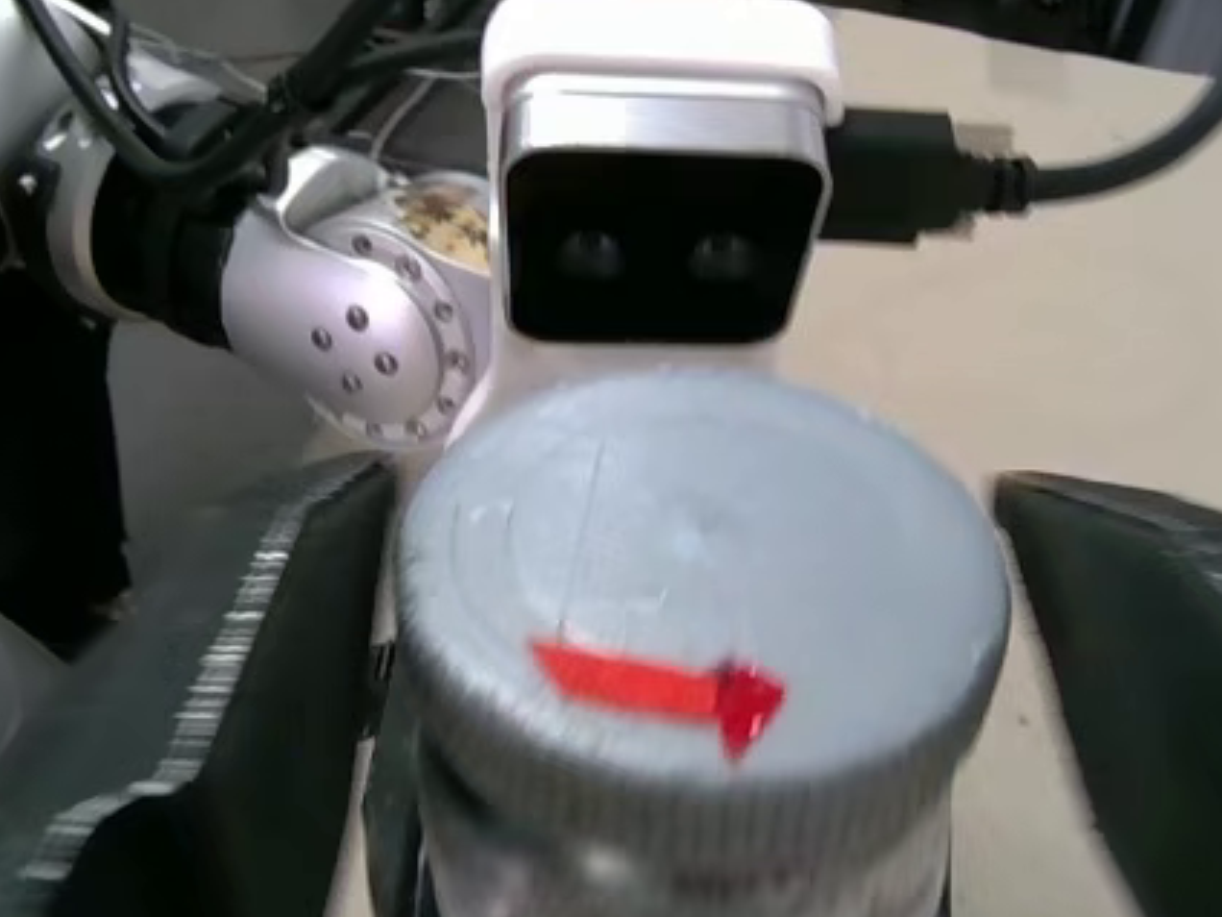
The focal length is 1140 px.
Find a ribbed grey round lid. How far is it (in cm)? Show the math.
Pixel: (635, 549)
Edge pixels: (402, 619), (1007, 619)
Span in pixels = 1007 - 402 = 605 px
Real span ≈ 4.2 cm
Depth = focal length * real span / span in pixels = 1140 * 4.2 / 605 = 7.9 cm
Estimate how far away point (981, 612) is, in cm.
8.1
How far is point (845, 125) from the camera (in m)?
0.152
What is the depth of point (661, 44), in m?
0.138
